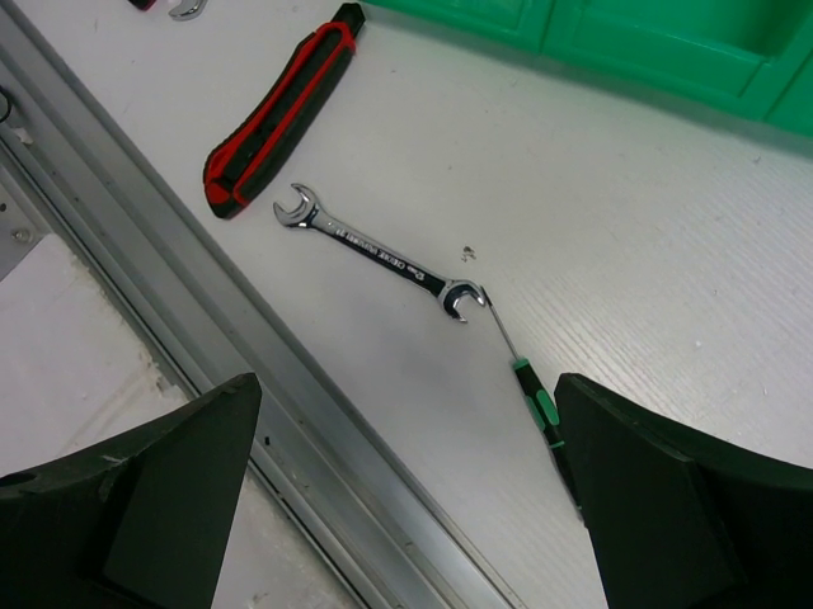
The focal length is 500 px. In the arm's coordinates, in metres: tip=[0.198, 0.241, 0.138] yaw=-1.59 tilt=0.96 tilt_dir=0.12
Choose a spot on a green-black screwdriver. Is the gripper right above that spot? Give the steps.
Green-black screwdriver: at (540, 405)
Going straight down, the gripper lands at: (459, 373)
Offset right in the picture ~ 0.046 m
Offset up in the picture ~ -0.018 m
Picture right, in the arm's axes = (cos(yaw), sin(yaw)) = (cos(-1.59), sin(-1.59)) = (-0.019, -1.000)
Picture up, in the arm's axes = (-sin(yaw), cos(yaw)) = (1.000, -0.019)
Move = offset right * picture right + offset up * picture up = 0.046 * (-0.019, -1.000) + (-0.018) * (1.000, -0.019) = (-0.019, -0.046) m
New position = tip + move = (0.198, 0.241) + (-0.019, -0.046) = (0.179, 0.195) m
Distance to move = sqrt((-0.019)**2 + (-0.046)**2) = 0.050 m
Lined up (within 0.02 m)? 0.050 >= 0.02, so no
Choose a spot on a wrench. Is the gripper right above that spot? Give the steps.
Wrench: at (309, 215)
Going straight down, the gripper lands at: (459, 373)
Offset right in the picture ~ -0.093 m
Offset up in the picture ~ 0.100 m
Picture right, in the arm's axes = (cos(yaw), sin(yaw)) = (cos(-1.59), sin(-1.59)) = (-0.019, -1.000)
Picture up, in the arm's axes = (-sin(yaw), cos(yaw)) = (1.000, -0.019)
Move = offset right * picture right + offset up * picture up = -0.093 * (-0.019, -1.000) + 0.100 * (1.000, -0.019) = (0.102, 0.091) m
New position = tip + move = (0.198, 0.241) + (0.102, 0.091) = (0.300, 0.332) m
Distance to move = sqrt(0.102**2 + 0.091**2) = 0.137 m
Lined up (within 0.02 m)? 0.137 >= 0.02, so no
